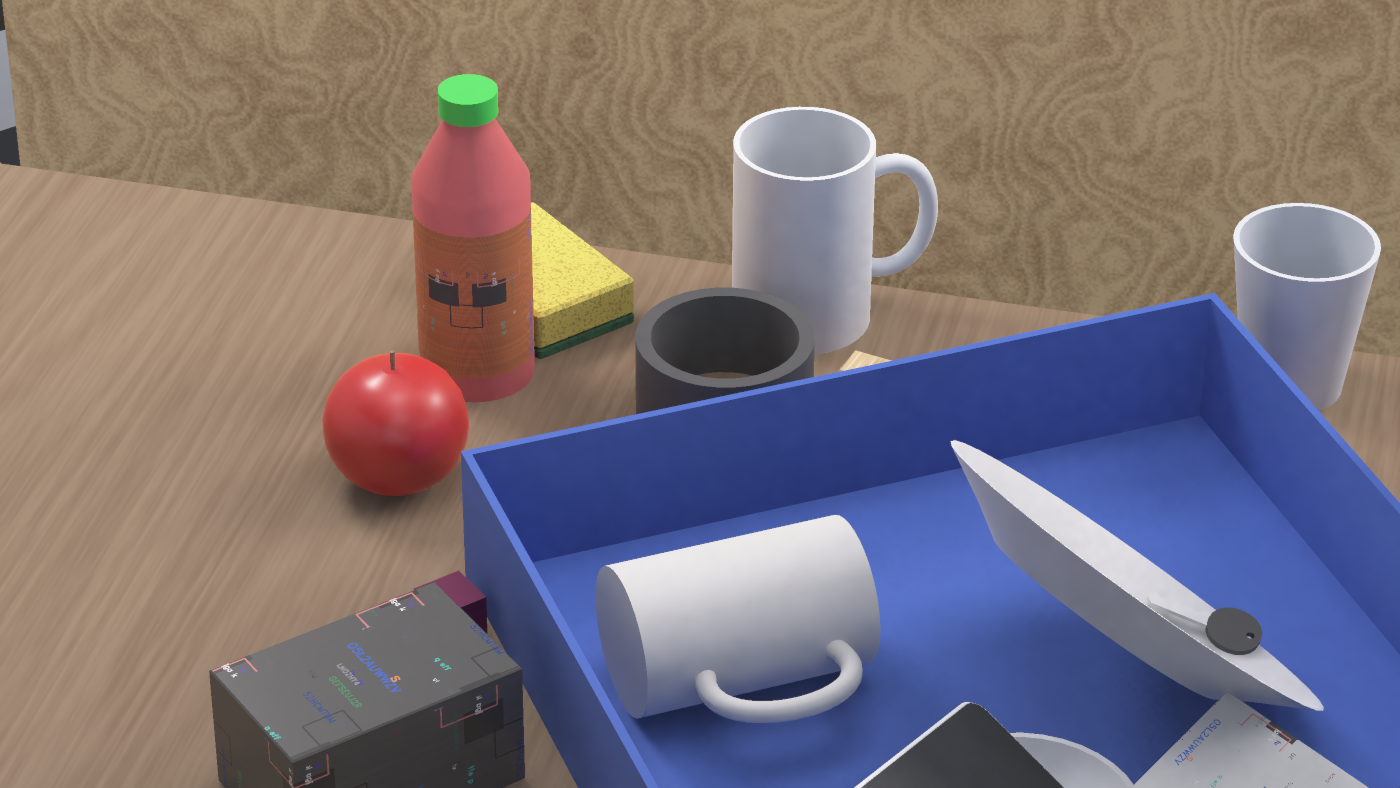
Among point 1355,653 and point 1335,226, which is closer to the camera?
point 1355,653

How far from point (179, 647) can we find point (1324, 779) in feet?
1.789

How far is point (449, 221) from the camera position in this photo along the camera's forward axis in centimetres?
194.0

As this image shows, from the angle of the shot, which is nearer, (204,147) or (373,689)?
(373,689)

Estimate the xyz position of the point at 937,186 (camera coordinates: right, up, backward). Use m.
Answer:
(0.146, 0.127, -2.370)

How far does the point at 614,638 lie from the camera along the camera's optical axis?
1785mm

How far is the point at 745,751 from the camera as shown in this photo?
1.767m

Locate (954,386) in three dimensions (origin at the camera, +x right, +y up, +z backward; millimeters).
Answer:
(127, 4, -1919)

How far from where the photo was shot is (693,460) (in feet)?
6.185

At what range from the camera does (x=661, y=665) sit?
174.5cm

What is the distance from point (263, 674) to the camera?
171.3 centimetres

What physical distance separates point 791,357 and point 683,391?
0.194 feet

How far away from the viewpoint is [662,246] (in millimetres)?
2445

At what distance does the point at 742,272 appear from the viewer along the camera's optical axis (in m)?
2.031

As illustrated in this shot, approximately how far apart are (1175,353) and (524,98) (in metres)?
0.592

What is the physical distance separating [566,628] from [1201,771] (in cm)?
28.8

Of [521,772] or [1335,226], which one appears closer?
[521,772]
